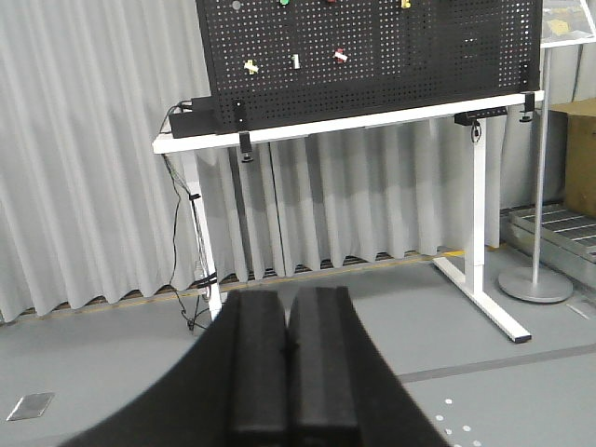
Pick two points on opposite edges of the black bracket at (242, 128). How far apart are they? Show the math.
True size ≈ 17.6 cm
Edge pixels: (237, 99), (248, 162)
Size in the image = sqrt((248 - 237)^2 + (162 - 99)^2) = 64 px
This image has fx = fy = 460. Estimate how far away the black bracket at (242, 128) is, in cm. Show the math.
Distance from the camera = focal length * true size / size in the image = 460 * 17.6 / 64 = 126.5 cm
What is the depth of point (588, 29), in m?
1.583
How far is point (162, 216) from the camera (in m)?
2.071
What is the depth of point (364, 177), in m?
2.108
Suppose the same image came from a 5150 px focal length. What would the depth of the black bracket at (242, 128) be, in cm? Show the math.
Distance from the camera = focal length * true size / size in the image = 5150 * 17.6 / 64 = 1416.3 cm
